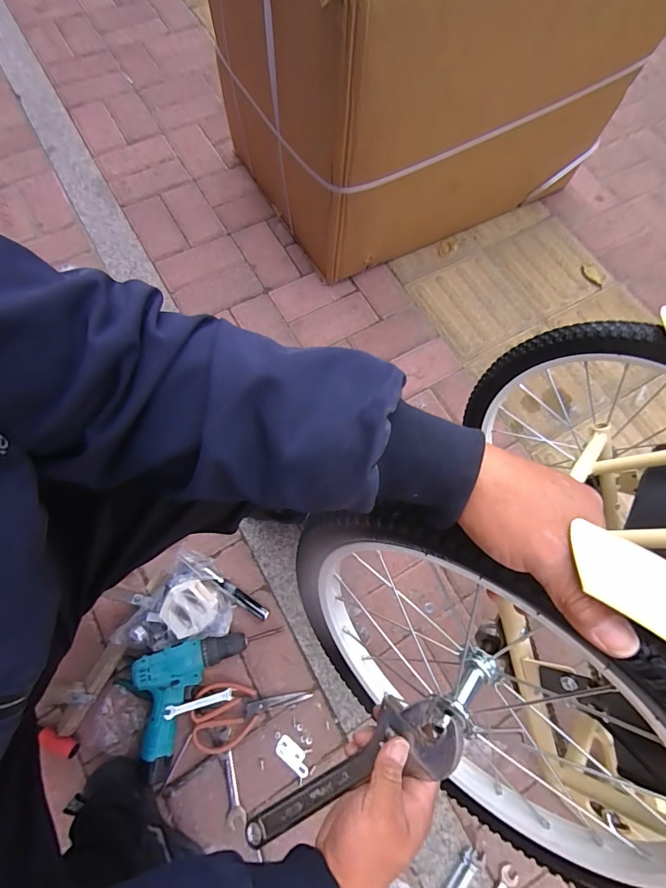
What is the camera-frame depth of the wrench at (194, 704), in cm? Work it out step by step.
Edge pixels: (162, 715), (232, 693)
Actual size across the line of sight ≈ 12.4 cm
Apparent size = √((232 - 162)² + (715 - 693)²) = 73 px
Focal length ≈ 420 px
Distance from the camera = focal length × actual size / apparent size = 420 × 12.4 / 73 = 71.3 cm
